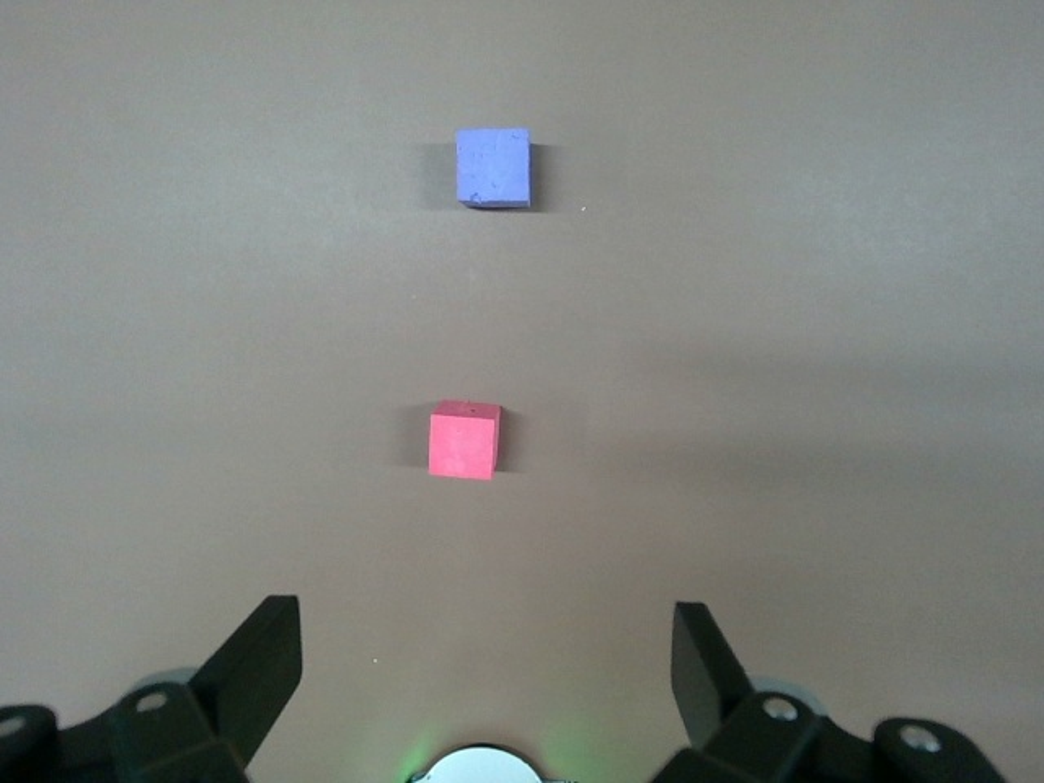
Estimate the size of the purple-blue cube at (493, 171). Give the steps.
True span ≈ 6.4 cm
Edges: (493, 129), (493, 207)
Span in the image = 207 - 129 = 78 px
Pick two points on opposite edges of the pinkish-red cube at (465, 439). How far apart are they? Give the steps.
True span ≈ 6.2 cm
Edges: (429, 436), (496, 442)
Span in the image = √((496 - 429)² + (442 - 436)²) = 67 px
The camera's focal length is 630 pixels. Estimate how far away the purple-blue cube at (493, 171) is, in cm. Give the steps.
Distance = focal length · true span / span in the image = 630 · 6.4 / 78 = 51.7 cm
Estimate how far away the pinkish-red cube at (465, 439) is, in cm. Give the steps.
Distance = focal length · true span / span in the image = 630 · 6.2 / 67 = 58.3 cm
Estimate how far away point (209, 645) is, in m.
0.705
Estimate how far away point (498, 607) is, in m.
0.685
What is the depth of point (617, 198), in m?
0.594
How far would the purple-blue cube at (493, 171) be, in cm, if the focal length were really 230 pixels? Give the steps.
Distance = focal length · true span / span in the image = 230 · 6.4 / 78 = 18.9 cm
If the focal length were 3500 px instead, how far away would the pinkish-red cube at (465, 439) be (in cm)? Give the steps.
Distance = focal length · true span / span in the image = 3500 · 6.2 / 67 = 323.9 cm
